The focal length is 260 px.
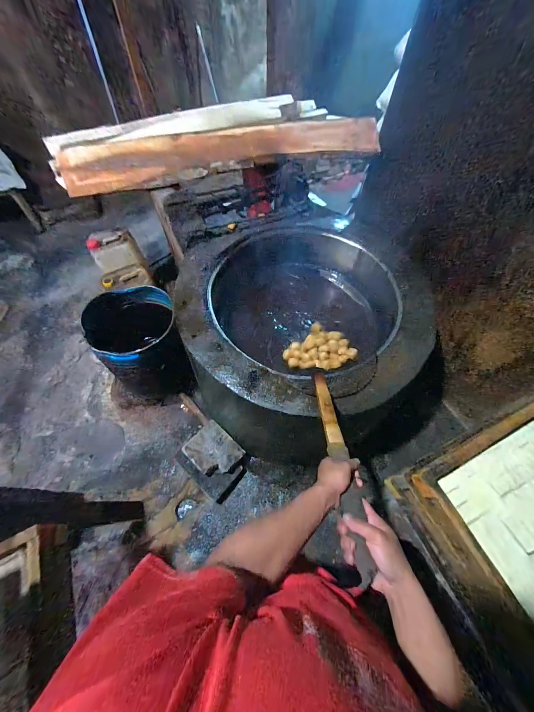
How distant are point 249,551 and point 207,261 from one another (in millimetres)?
1084

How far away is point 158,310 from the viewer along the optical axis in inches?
52.15

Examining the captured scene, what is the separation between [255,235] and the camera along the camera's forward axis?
1.305 m

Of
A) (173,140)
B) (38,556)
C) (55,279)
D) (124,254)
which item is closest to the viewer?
(38,556)

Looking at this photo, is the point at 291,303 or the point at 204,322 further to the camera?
the point at 291,303

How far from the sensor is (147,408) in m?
1.431

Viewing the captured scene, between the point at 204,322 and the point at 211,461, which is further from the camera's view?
the point at 211,461

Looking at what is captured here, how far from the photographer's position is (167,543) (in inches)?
45.65

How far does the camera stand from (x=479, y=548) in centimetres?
52.4

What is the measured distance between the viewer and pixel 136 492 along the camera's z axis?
1.266 metres

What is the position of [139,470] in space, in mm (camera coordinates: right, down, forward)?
(-663, 594, 1323)

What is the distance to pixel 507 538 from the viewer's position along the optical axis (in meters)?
0.548

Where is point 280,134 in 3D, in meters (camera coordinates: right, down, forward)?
(0.070, -1.108, 1.276)

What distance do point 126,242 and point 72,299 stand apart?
28.27 inches

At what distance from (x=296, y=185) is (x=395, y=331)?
3.035 ft

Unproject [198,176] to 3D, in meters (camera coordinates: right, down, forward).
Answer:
(-0.322, -0.838, 1.193)

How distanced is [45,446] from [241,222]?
159.4 centimetres

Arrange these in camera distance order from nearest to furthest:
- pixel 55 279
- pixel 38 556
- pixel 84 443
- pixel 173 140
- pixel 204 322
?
pixel 38 556
pixel 204 322
pixel 173 140
pixel 84 443
pixel 55 279

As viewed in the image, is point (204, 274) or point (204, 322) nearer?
point (204, 322)

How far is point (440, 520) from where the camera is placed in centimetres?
57.5

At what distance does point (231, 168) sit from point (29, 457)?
6.085 feet

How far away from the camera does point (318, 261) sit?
1404 millimetres

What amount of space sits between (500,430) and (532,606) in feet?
1.120
